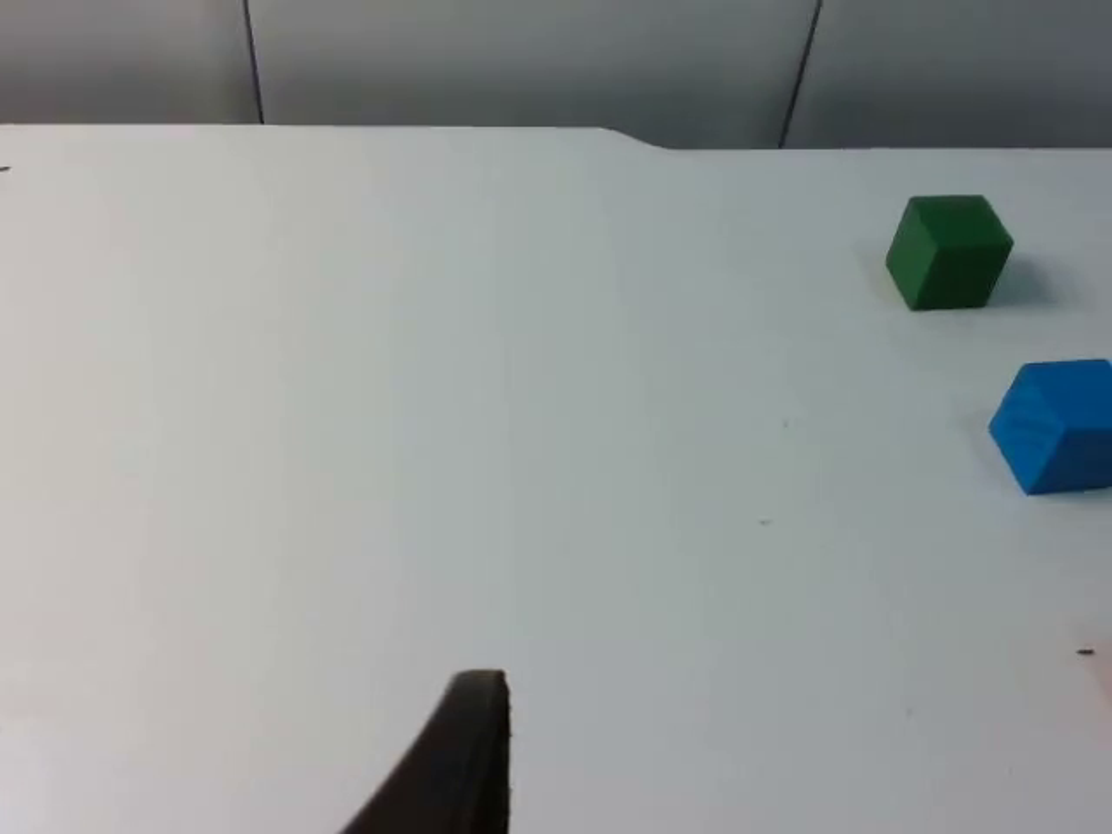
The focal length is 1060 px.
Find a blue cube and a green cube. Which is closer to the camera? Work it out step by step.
Blue cube: pixel (1059, 426), depth ~ 53.9 cm
Green cube: pixel (951, 252), depth ~ 63.6 cm
Compare the depths: 53.9 < 63.6
Answer: blue cube
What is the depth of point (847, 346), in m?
0.64
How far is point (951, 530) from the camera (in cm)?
54.9
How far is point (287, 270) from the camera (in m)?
0.65
